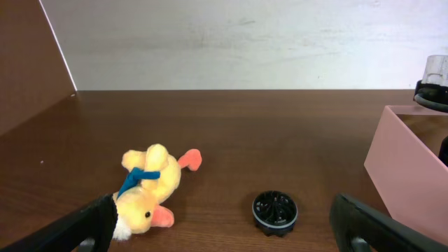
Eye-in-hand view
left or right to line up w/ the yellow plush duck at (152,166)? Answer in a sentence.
To center on the yellow plush duck at (152,166), the arm must translate left.
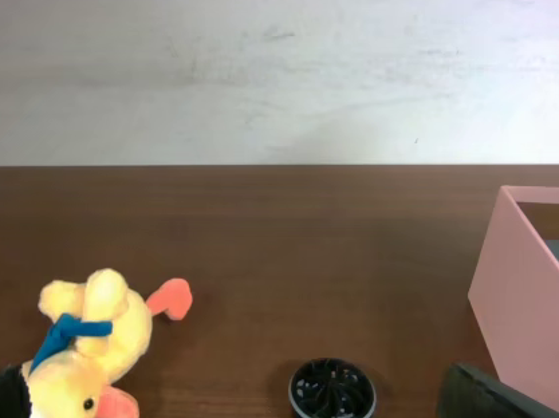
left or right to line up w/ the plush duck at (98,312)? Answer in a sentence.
To center on the plush duck at (98,312), the arm must translate left.
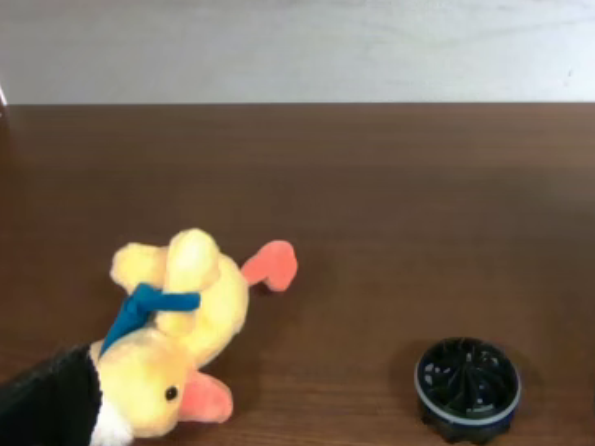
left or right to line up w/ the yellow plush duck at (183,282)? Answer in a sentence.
To center on the yellow plush duck at (183,282), the arm must translate left.
